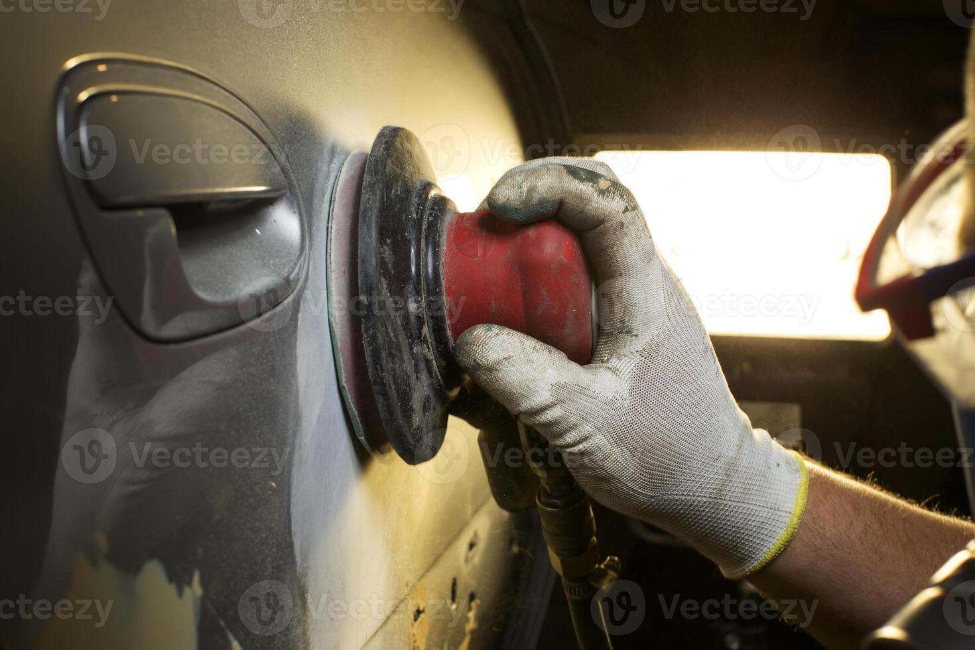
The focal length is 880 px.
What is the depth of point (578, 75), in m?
0.62
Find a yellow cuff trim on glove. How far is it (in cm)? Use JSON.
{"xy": [792, 520], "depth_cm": 45.3}
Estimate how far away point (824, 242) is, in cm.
62.8
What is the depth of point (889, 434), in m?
0.63
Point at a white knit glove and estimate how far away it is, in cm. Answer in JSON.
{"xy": [640, 383], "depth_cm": 39.8}
